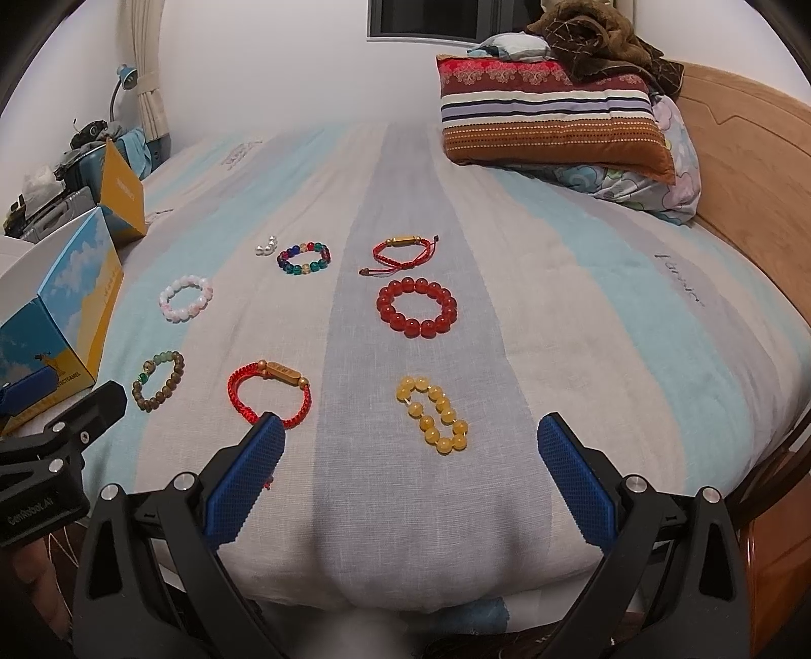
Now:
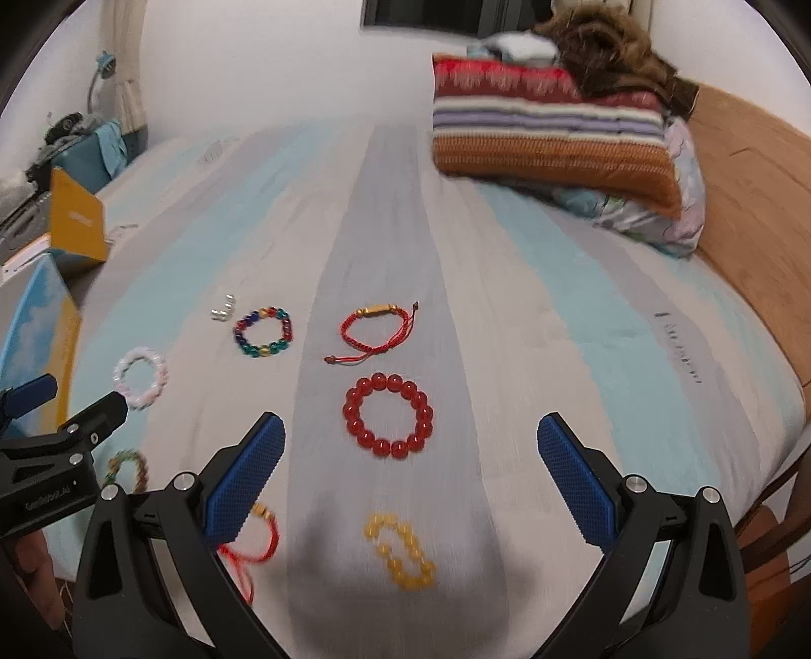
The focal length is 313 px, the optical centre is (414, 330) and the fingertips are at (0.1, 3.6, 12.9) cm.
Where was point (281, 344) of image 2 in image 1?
[320, 264]
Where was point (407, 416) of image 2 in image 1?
[433, 308]
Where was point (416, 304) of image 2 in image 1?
[437, 237]
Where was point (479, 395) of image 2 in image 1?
[498, 295]
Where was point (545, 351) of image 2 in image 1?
[557, 271]
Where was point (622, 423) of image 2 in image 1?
[635, 326]
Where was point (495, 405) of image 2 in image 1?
[513, 303]
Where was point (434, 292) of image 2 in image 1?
[451, 230]
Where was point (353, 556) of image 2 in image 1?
[385, 417]
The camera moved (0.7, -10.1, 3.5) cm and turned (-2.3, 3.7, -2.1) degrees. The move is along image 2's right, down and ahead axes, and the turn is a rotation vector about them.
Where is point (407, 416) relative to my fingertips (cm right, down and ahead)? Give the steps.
Match in image 1: (433, 308)
Lens distortion: small
Corrected for the turn = (433, 308) rotated by (2.3, -3.7, 2.1) degrees = (414, 296)
Disparity in y = 296 − 416 = -120 px
Pixels from centre = 296 − 330 = -34 px
Depth = (focal length × move down − pixels from centre × move ahead) ÷ disparity = (313 × (-10.1) − (-34) × 3.5) ÷ (-120) = (-3161.3 − (-119)) ÷ (-120) = -3042.3 ÷ (-120) = 25.4 cm
Right of the camera ≈ -0.6 cm
Down from the camera ≈ 7.1 cm
Offset = (right, down, depth) − fingertips = (-0.6, 7.1, 25.4) − (0.1, 3.6, 12.9) = (-0.7, 3.5, 12.5) cm
Between the fingers? no
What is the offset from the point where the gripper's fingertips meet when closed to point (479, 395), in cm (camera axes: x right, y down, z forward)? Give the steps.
Match in image 1: (498, 295)
Lens distortion: small
Corrected for the turn = (498, 295) rotated by (2.3, -3.7, 2.1) degrees = (478, 286)
Disparity in y = 286 − 395 = -109 px
Pixels from centre = 286 − 330 = -44 px
Depth = (focal length × move down − pixels from centre × move ahead) ÷ disparity = (313 × (-10.1) − (-44) × 3.5) ÷ (-109) = (-3161.3 − (-154)) ÷ (-109) = -3007.3 ÷ (-109) = 27.6 cm
Right of the camera ≈ 6.0 cm
Down from the camera ≈ 6.0 cm
Offset = (right, down, depth) − fingertips = (6.0, 6.0, 27.6) − (0.1, 3.6, 12.9) = (5.9, 2.4, 14.7) cm
Between the fingers? no
